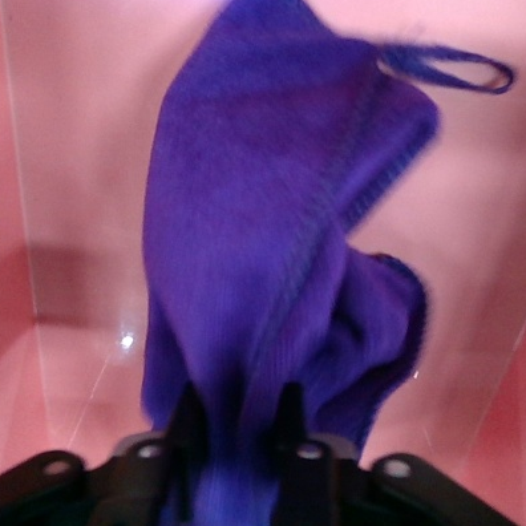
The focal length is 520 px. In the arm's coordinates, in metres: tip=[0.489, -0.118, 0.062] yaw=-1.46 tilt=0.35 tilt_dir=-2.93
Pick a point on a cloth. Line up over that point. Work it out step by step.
Cloth: pixel (264, 198)
Going straight down, the gripper lands at: (247, 413)
Gap right in the image ≈ 0.008 m
Gap up in the image ≈ 0.069 m
Image right, in the arm's axes = (cos(yaw), sin(yaw)) = (cos(-1.46), sin(-1.46)) = (0.111, -0.994)
Image up, in the arm's axes = (-sin(yaw), cos(yaw)) = (0.994, 0.111)
Move = gap right * image right + gap up * image up = 0.008 * (0.111, -0.994) + 0.069 * (0.994, 0.111) = (0.069, 0.000) m
Goal = tip + move = (0.489, -0.118) + (0.069, 0.000) = (0.558, -0.118) m
Distance to move = sqrt(0.069^2 + 0.000^2) = 0.069 m
Lined up before the move (within 0.02 m)? 0.069 >= 0.02, so no
